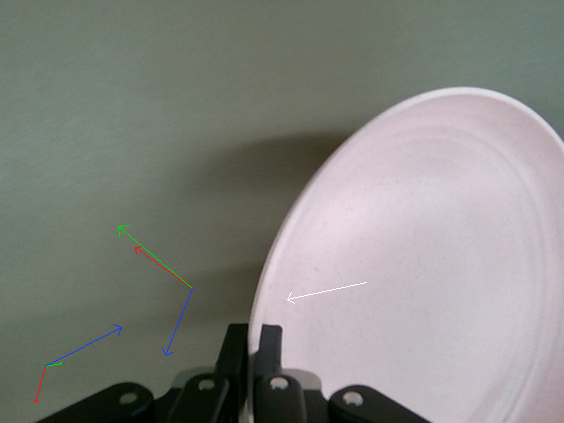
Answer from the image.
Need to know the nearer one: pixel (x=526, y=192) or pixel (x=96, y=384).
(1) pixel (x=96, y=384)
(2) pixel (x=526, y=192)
(2) pixel (x=526, y=192)
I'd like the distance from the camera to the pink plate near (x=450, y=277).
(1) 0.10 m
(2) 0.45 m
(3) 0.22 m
(3) 0.22 m
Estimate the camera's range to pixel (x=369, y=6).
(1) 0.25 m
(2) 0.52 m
(1) 0.25 m
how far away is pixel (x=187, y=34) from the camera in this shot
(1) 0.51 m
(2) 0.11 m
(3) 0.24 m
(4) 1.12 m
(3) 0.24 m
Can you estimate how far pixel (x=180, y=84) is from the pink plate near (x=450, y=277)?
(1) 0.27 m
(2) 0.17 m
(2) 0.17 m
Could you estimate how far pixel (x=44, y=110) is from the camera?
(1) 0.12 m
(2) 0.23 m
(2) 0.23 m
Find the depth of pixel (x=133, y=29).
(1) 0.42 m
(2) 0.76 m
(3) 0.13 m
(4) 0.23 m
(4) 0.23 m
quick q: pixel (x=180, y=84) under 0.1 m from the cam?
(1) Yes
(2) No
(2) No
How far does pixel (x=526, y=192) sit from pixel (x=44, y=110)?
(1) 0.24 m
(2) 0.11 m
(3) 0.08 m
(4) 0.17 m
(1) 0.24 m
